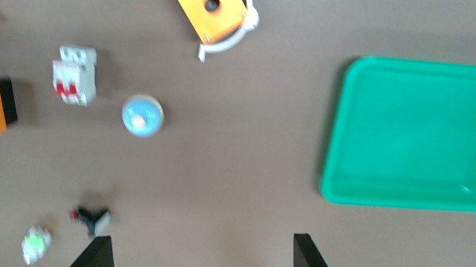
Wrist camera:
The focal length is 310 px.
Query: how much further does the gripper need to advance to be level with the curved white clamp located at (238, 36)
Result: 31.9 cm along the approach axis.
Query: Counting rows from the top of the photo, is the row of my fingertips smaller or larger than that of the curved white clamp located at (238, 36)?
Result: The row number is larger for the fingertips.
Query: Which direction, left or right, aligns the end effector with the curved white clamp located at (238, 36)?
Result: right
